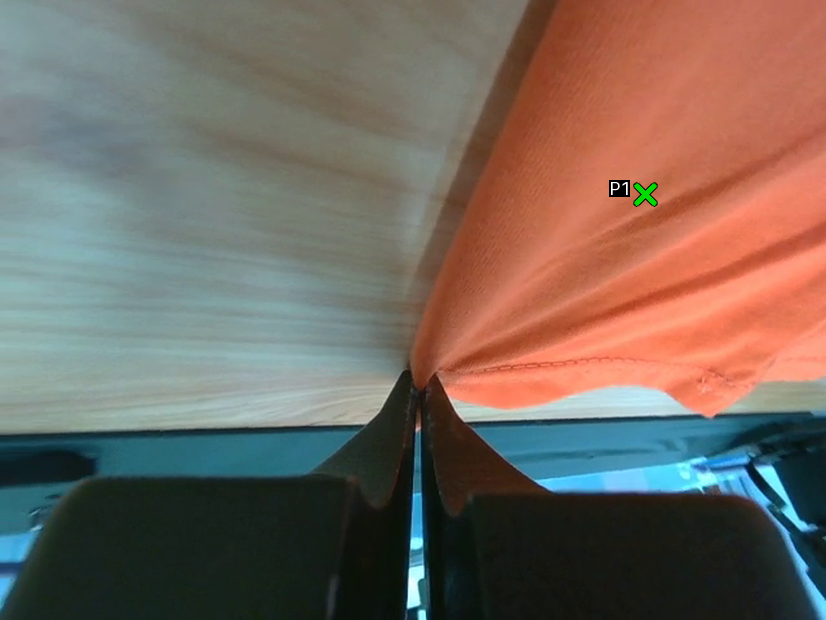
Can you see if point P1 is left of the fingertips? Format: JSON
{"answer": false}
